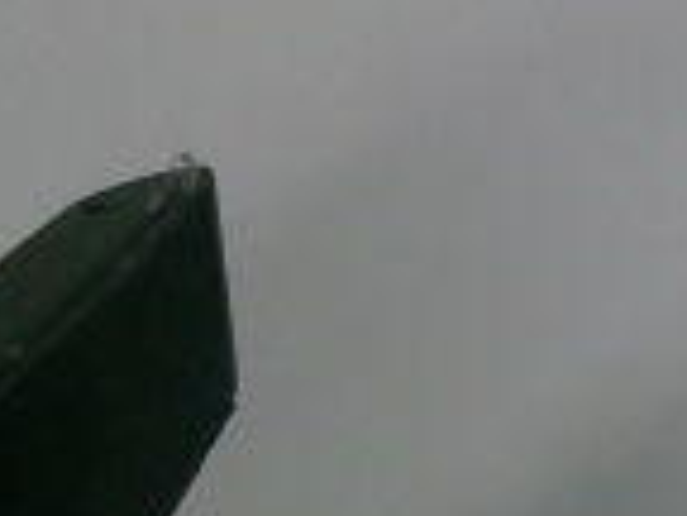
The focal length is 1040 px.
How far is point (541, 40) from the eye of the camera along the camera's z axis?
0.653ft

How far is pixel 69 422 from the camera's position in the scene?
75 mm

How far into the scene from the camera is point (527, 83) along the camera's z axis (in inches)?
7.67

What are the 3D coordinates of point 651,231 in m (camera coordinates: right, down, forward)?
(0.051, -0.004, 0.166)

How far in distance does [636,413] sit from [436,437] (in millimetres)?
31

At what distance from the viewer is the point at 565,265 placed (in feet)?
0.558

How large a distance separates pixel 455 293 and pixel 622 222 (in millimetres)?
30

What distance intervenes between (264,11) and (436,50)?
0.041 meters

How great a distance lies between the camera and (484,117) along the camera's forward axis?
19.3 cm

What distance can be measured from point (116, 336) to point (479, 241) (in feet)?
0.348

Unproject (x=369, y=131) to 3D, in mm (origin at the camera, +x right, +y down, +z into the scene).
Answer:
(6, -24, 199)

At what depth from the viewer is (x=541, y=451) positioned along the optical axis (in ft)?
0.511

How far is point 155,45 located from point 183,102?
0.019 meters

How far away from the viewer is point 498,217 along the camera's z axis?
180mm

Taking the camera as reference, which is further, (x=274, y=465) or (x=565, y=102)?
(x=565, y=102)

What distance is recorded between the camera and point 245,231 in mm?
194

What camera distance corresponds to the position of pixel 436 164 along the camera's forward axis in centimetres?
19.0

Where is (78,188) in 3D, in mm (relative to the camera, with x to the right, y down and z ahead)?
(-48, -14, 210)
